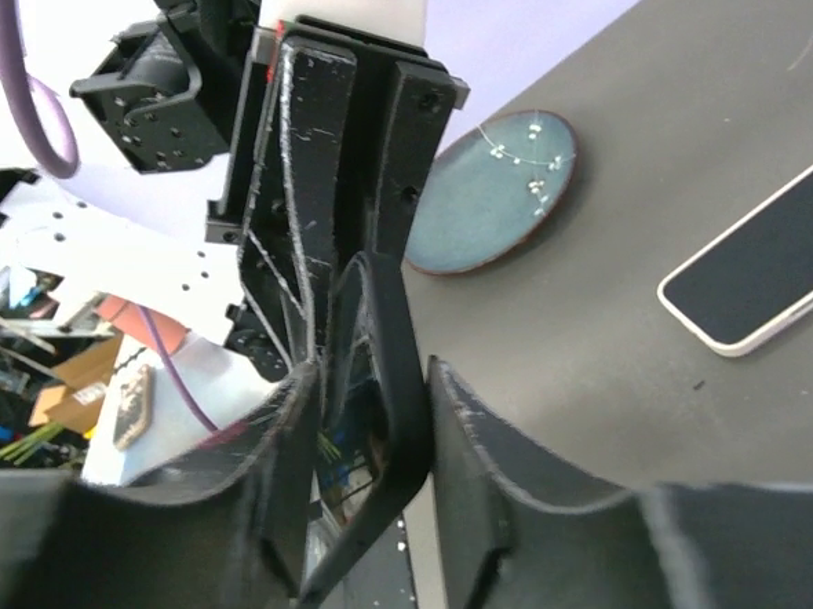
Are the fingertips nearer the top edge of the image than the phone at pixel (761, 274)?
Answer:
No.
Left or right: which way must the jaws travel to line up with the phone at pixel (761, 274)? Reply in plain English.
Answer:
From the hand's current position, the phone at pixel (761, 274) is to the right.
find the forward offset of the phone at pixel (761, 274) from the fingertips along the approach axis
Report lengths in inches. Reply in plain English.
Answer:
The gripper's remaining advance to be level with the phone at pixel (761, 274) is 5.9 in.
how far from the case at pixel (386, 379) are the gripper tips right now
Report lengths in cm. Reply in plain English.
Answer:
The distance separating the case at pixel (386, 379) from the fingertips is 1.1 cm.
